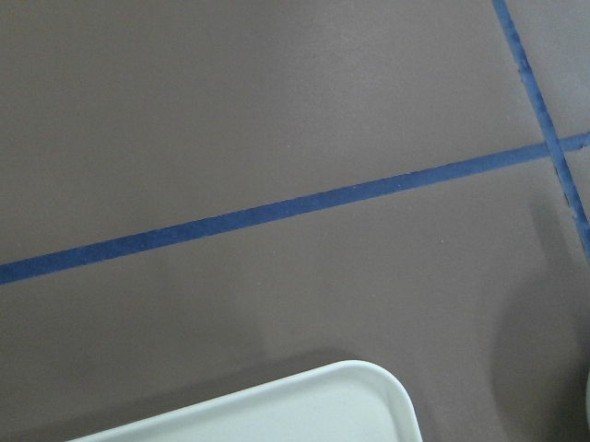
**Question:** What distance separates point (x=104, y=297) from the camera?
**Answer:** In camera coordinates, point (x=104, y=297) has a depth of 21.9 centimeters.

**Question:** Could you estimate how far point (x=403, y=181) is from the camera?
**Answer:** The camera sees point (x=403, y=181) at a depth of 25.7 centimeters.

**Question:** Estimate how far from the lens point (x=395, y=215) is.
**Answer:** The camera's distance to point (x=395, y=215) comes out to 25.3 centimeters.

